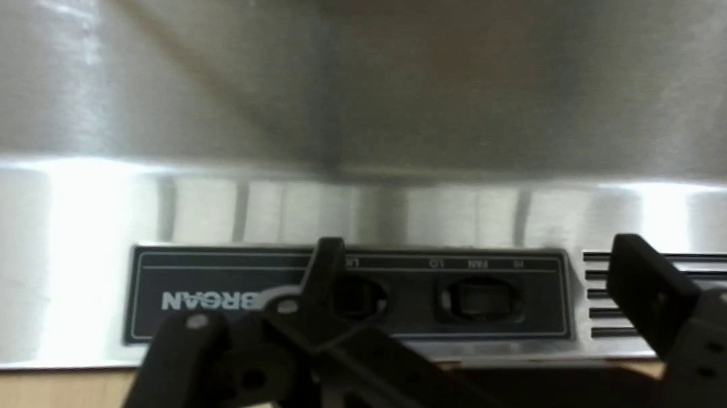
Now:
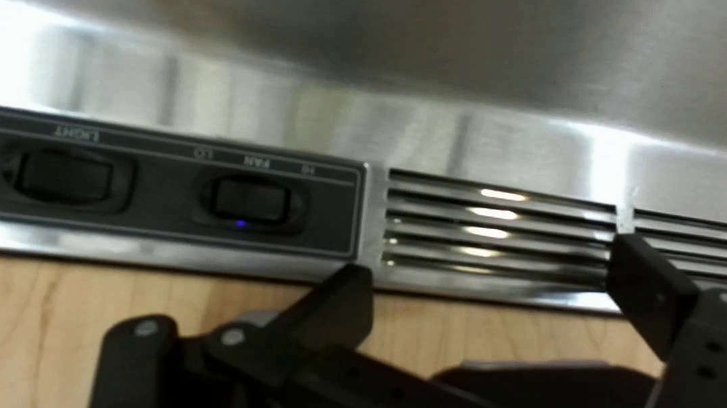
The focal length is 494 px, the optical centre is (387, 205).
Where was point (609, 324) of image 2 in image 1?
out of view
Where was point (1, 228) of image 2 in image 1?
hidden
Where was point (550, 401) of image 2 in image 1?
on the gripper
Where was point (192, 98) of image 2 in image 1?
[420, 218]
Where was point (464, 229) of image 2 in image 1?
hidden
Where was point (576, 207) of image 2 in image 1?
out of view
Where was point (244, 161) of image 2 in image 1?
[468, 264]
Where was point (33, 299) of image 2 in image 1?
hidden
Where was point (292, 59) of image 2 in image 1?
[492, 173]
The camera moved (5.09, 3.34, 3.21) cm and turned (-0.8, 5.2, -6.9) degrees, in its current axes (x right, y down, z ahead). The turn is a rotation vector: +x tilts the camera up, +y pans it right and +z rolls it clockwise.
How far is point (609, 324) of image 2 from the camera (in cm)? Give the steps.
Match in image 1: out of view, so can't triangulate
Estimated depth ~ 16.5 cm
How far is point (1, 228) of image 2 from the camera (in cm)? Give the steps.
Match in image 1: hidden, so can't triangulate
Estimated depth ~ 12.4 cm
